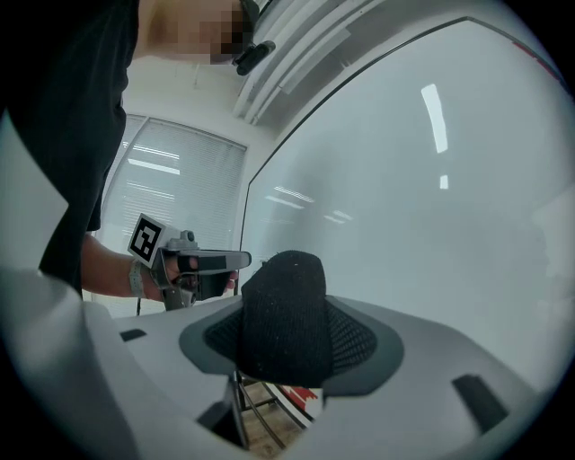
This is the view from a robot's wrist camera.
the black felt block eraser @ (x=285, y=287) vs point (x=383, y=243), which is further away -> Point (x=383, y=243)
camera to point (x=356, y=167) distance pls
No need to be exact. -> 23 cm
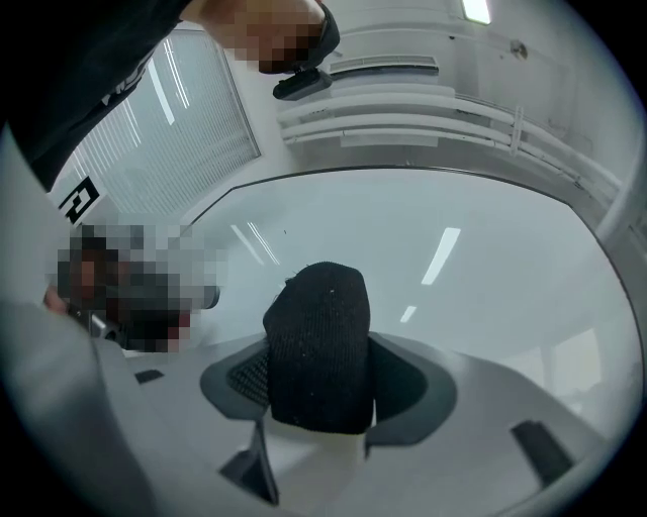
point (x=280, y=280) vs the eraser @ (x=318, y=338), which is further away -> Point (x=280, y=280)
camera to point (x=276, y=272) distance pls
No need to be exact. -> 19 cm
